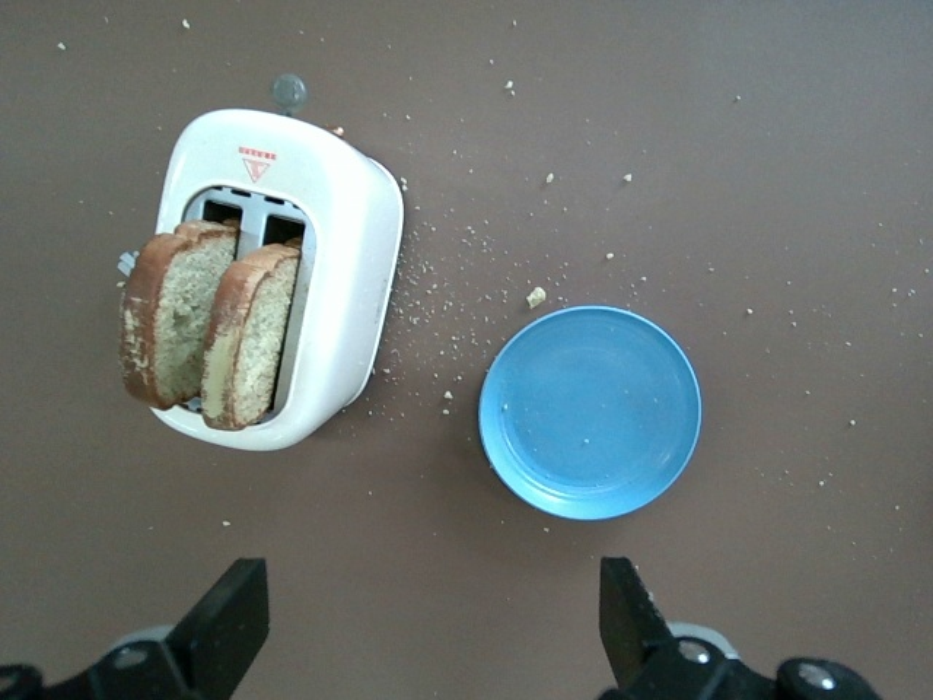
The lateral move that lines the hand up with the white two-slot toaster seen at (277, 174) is 10.9 centimetres left.
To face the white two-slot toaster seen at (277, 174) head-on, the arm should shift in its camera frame up.
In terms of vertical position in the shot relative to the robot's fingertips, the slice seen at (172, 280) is further up.
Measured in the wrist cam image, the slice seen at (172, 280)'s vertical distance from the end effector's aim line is 9.0 centimetres up.
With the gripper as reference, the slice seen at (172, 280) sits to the left.
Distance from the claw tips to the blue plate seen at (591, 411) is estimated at 37.6 centimetres.
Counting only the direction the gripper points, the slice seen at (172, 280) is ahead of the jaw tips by 14.5 centimetres.
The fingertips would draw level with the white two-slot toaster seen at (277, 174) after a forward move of 19.6 centimetres.
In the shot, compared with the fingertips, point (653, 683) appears lower.
